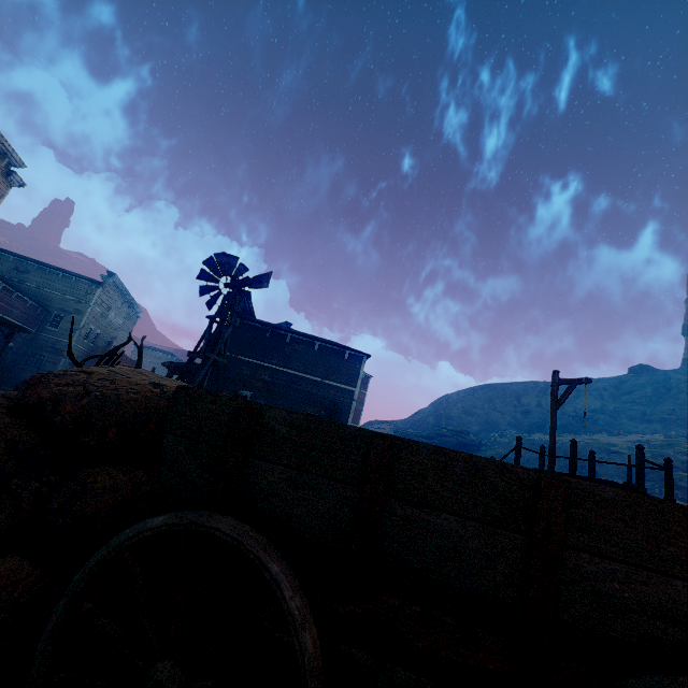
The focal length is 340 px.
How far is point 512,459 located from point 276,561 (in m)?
54.7

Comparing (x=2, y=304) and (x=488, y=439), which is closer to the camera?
(x=2, y=304)

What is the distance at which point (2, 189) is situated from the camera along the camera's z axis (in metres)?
20.1

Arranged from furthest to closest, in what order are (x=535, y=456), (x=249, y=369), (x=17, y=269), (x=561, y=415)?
(x=561, y=415) > (x=535, y=456) > (x=17, y=269) > (x=249, y=369)

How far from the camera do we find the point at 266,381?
18.6 meters

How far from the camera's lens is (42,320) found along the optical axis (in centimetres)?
3162

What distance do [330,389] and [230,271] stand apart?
8.13 meters

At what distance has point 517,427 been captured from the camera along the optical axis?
62.9 metres

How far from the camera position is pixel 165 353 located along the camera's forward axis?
65.9 metres

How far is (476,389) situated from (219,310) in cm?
7200

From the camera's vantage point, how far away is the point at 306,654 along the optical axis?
1.20m

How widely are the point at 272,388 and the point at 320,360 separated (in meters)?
3.05

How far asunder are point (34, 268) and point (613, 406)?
8379 centimetres

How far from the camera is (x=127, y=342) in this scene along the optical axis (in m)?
4.85

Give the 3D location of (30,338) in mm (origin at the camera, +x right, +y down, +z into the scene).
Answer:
(-27883, -526, 30609)

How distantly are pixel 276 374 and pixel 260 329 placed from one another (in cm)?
274

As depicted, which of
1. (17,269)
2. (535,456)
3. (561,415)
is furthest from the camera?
(561,415)

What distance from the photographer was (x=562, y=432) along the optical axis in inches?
2266

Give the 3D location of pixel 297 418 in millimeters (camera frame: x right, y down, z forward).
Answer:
(-219, 349, 1608)

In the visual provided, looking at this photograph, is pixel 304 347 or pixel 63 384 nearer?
pixel 63 384

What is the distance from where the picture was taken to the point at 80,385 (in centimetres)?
242

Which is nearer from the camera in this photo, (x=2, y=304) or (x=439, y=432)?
(x=2, y=304)

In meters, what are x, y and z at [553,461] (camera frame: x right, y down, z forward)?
(5.97, 3.36, 9.82)
